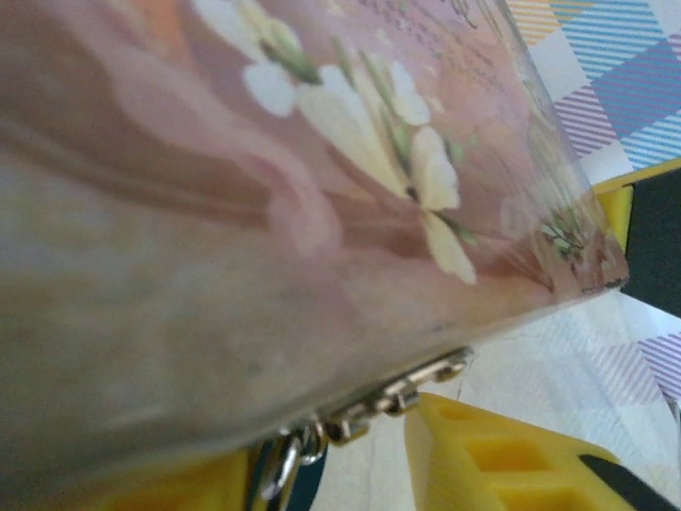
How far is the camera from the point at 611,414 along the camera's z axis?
1.114 ft

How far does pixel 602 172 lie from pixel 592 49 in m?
0.166

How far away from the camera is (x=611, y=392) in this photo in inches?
14.27

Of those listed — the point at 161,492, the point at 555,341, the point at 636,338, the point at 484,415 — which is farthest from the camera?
the point at 636,338

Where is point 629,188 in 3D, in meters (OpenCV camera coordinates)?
(0.094, -0.022, 0.132)

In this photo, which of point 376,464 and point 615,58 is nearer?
point 376,464

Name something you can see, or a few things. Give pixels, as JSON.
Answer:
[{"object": "tiny padlock", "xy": [283, 466]}, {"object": "tin", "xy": [267, 191]}]

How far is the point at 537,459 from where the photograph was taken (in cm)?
6.6

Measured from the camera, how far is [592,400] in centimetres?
32.0

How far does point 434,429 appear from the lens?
0.073m

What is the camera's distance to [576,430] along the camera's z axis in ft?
0.903

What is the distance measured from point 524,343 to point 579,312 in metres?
0.158

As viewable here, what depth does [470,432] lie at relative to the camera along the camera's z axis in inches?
2.79

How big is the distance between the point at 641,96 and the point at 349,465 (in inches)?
24.55

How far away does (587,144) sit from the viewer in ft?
1.893

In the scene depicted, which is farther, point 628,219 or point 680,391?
point 680,391

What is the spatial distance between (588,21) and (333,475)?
66.9cm

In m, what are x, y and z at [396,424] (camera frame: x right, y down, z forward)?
(0.023, 0.062, 0.154)
